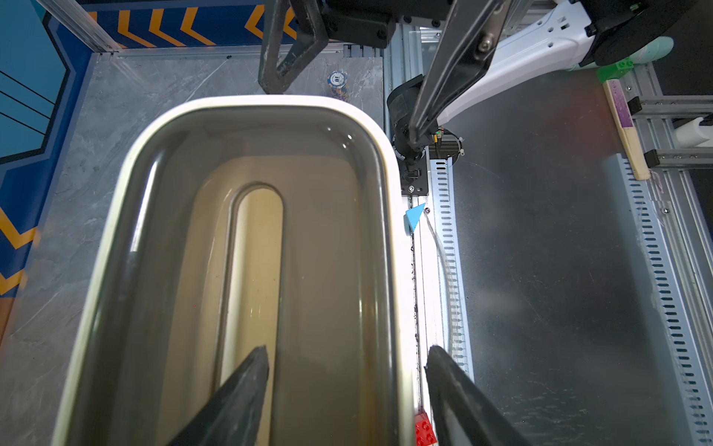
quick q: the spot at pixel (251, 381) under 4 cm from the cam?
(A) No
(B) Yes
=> (A)
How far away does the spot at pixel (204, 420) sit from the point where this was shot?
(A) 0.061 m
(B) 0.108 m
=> (A)
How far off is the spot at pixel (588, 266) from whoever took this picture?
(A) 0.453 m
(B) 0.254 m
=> (A)
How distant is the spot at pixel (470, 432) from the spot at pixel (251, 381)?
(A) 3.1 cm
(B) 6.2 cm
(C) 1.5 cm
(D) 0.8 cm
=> (B)
